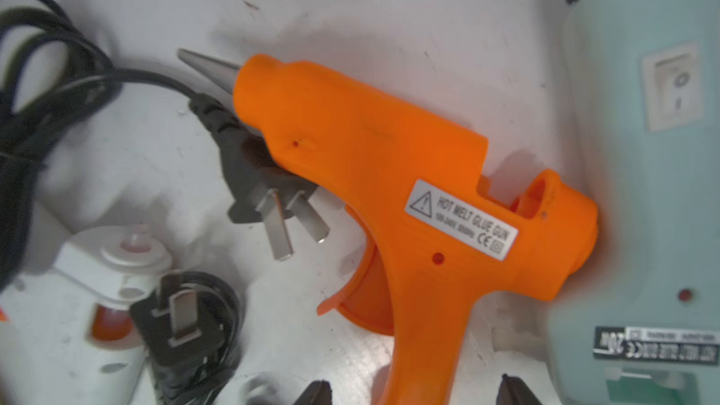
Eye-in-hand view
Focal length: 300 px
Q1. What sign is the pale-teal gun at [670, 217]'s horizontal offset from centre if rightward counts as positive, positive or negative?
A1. Positive

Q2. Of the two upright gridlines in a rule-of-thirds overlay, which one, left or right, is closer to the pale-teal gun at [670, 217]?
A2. Right

